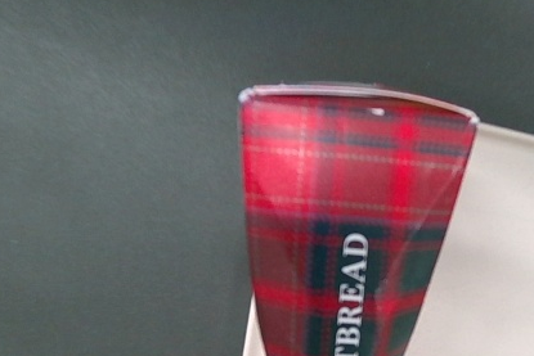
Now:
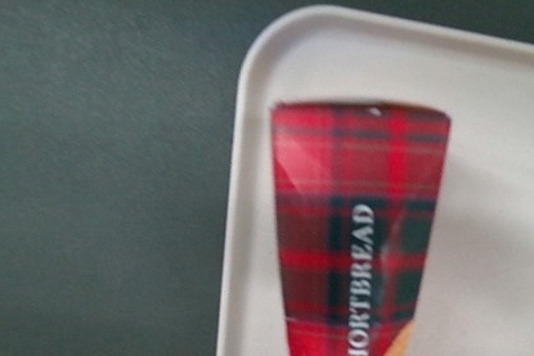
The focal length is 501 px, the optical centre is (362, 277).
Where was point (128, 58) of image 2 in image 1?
[196, 115]
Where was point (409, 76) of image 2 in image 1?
hidden
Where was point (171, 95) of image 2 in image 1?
[225, 143]
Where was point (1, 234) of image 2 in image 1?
[92, 236]
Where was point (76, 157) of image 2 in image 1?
[152, 183]
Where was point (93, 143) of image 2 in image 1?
[166, 174]
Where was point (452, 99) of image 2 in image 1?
hidden
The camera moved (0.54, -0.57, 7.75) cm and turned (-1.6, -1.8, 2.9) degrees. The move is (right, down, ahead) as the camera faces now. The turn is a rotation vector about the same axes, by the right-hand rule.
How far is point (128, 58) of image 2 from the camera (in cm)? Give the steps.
Match in image 1: (196, 115)
Lens distortion: small
Without the rotation = (196, 115) rotated by (1.6, 1.8, -2.9) degrees = (204, 109)
Disparity in x = 204 - 128 = 76 px
Pixels from centre = 204 - 362 = -158 px
Depth = (focal length * move right - pixels from centre * move ahead) / disparity = (501 * 0.54 - (-158) * 7.75) / 76 = (270.54 - (-1224.5)) / 76 = 1495.04 / 76 = 19.7 cm
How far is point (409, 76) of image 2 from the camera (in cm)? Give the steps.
Match in image 1: hidden, so can't triangulate
Depth by eye ~ 20.7 cm
